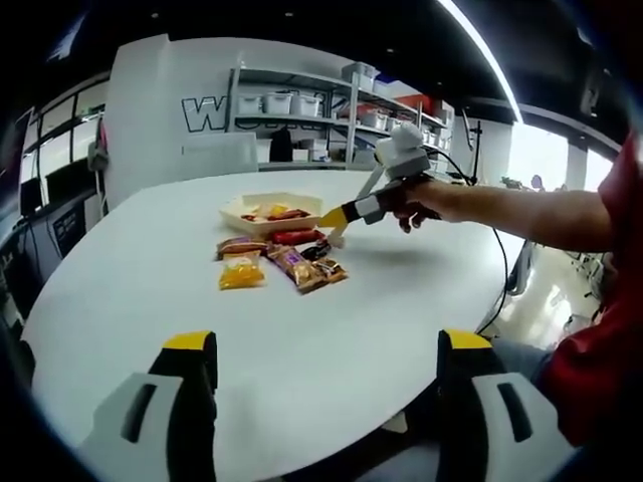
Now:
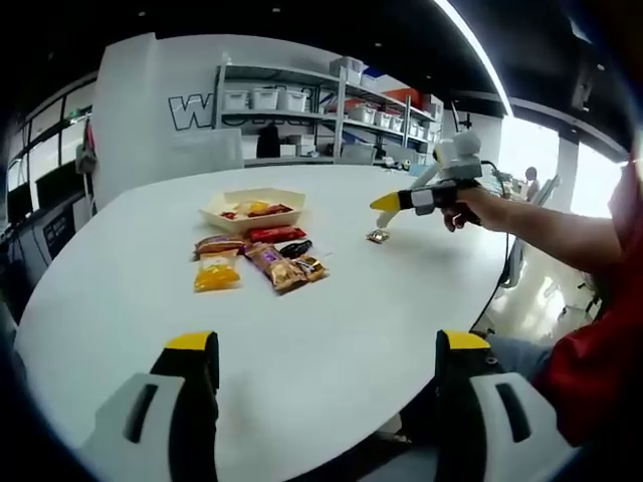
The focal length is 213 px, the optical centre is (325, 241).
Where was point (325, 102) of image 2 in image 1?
[337, 108]
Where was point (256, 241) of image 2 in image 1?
[278, 243]
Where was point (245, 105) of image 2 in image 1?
[259, 109]
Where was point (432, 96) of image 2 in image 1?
[443, 103]
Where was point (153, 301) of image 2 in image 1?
[176, 298]
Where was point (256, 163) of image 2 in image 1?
[270, 166]
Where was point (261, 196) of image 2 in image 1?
[280, 200]
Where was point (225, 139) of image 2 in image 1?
[240, 142]
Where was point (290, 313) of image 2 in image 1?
[313, 311]
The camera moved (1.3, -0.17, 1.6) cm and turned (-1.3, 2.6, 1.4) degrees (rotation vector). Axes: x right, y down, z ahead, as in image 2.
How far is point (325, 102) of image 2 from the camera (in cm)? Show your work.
Same point in image 1: (337, 108)
Lens distortion: too large to triangulate
Depth ≈ 275.4 cm
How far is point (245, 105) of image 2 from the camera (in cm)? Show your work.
Same point in image 1: (259, 109)
Lens distortion: too large to triangulate
Depth ≈ 183.5 cm
